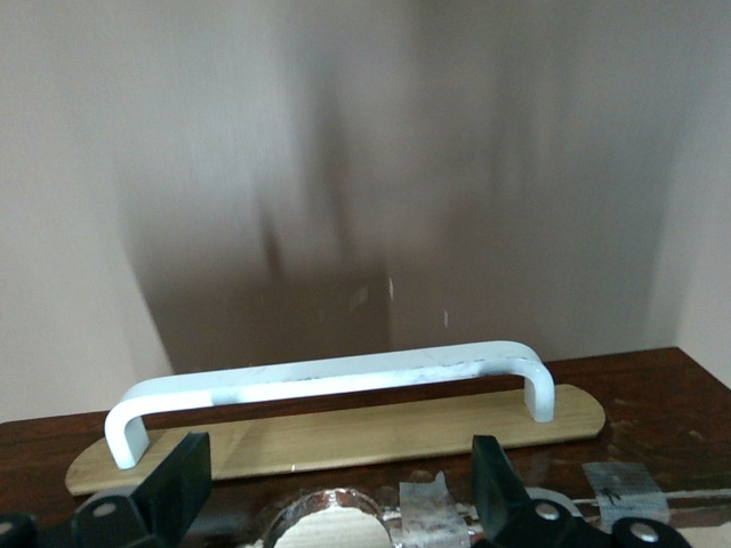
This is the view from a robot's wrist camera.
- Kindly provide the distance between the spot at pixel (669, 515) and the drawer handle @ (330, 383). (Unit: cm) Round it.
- 12 centimetres
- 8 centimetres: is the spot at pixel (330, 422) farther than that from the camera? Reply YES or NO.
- YES
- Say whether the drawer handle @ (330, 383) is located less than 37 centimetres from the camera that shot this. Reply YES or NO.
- YES
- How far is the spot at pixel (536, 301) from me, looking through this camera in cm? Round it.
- 32 centimetres
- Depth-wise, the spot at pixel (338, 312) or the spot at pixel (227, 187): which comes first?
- The spot at pixel (227, 187)
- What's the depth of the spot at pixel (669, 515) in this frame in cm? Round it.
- 15 centimetres
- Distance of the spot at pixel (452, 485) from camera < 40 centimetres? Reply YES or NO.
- YES
